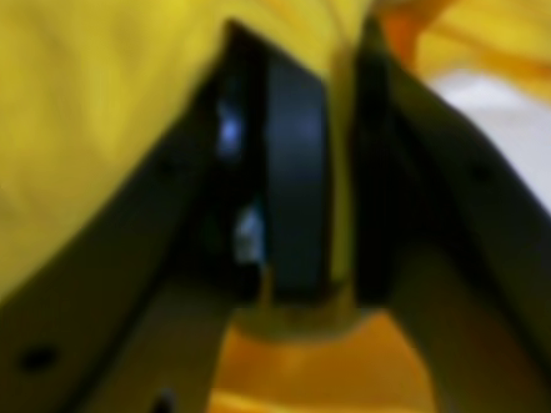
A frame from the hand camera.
Give me the depth of the spot at pixel (547, 169). Answer in centimetres.
18.7 cm

From the camera, how far is the spot at pixel (60, 362)? Answer in centimetres.
6.1 cm

which one is more distant the spot at pixel (515, 286) or the spot at pixel (287, 233)
the spot at pixel (287, 233)

How far does the camera sit from the spot at pixel (281, 75)? Answer in centimetres.
9.2 cm

How far off is the spot at pixel (484, 164) from whoever took this picture? Answer in centimetres.
8.1 cm

